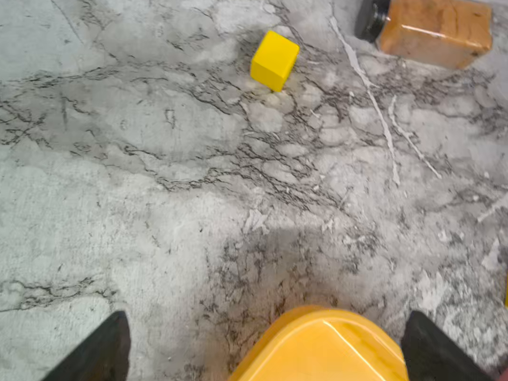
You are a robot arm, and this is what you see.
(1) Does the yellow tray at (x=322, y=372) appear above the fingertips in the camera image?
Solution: no
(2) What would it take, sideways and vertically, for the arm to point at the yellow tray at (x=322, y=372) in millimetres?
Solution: 45 to the right, then 155 down
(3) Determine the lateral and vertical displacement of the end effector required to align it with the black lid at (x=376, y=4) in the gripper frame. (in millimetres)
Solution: 92 to the right, then 69 up
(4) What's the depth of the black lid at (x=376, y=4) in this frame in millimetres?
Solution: 255
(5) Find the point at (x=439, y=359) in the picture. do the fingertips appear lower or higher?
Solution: higher
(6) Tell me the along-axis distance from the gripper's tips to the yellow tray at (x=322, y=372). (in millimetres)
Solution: 75
